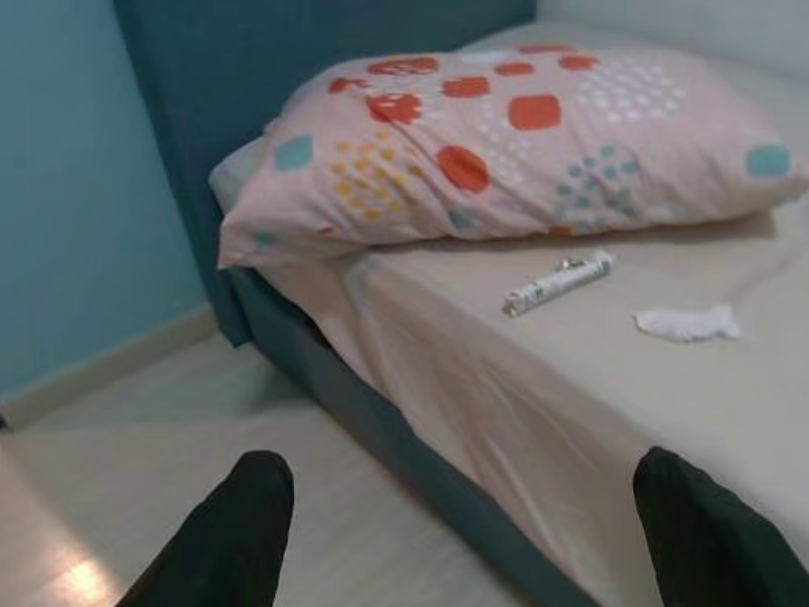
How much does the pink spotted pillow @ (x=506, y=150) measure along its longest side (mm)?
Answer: 570 mm.
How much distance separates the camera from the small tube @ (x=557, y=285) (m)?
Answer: 0.704 m.
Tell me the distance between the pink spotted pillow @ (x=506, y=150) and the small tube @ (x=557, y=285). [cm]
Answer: 16.2 cm.
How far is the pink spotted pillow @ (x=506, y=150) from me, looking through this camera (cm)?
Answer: 70.8 cm.
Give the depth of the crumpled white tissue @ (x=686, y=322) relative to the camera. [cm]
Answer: 64.4 cm.
